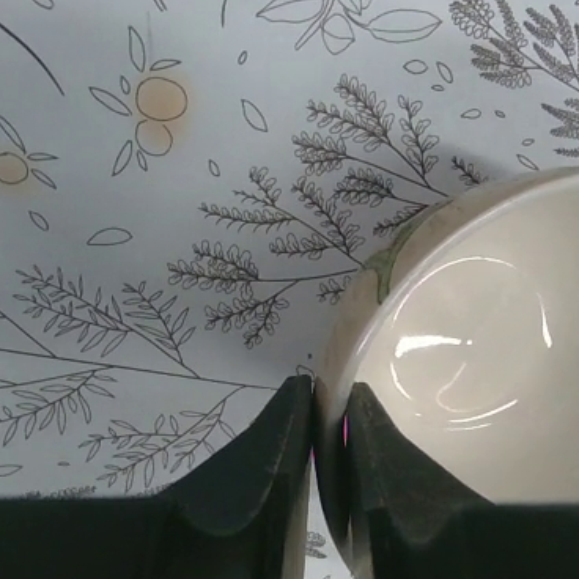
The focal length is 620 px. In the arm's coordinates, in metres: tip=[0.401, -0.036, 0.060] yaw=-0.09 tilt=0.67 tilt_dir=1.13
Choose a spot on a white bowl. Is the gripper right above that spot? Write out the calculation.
White bowl: pixel (571, 332)
Spot straight below the gripper: (295, 345)
Error right in the picture ~ 0.081 m
Error up in the picture ~ 0.004 m
Picture right, in the arm's axes = (cos(yaw), sin(yaw)) = (cos(-0.09), sin(-0.09)) = (0.996, -0.090)
Picture up, in the arm's axes = (-sin(yaw), cos(yaw)) = (0.090, 0.996)
Move = error right * picture right + error up * picture up = 0.081 * (0.996, -0.090) + 0.004 * (0.090, 0.996) = (0.081, -0.003) m
Target = tip + move = (0.401, -0.036) + (0.081, -0.003) = (0.482, -0.039) m
Distance to move = sqrt(0.081**2 + (-0.003)**2) = 0.081 m
Lined up (within 0.02 m)? 0.081 >= 0.02, so no
